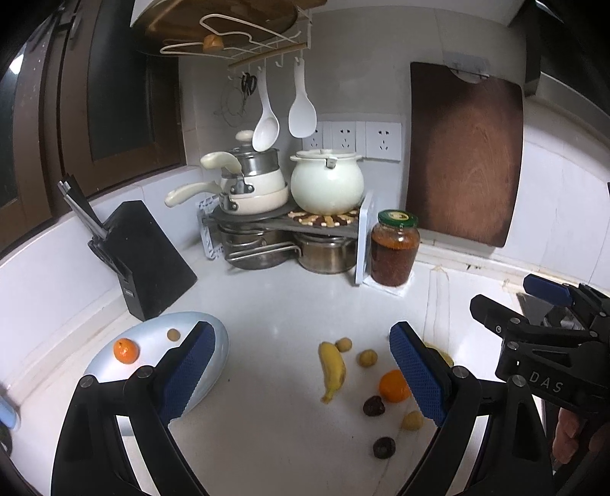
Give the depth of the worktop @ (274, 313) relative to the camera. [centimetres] Roughly 42.6 cm
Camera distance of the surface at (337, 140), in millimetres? Roughly 518 mm
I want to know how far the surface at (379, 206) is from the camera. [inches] Roughly 21.8 in
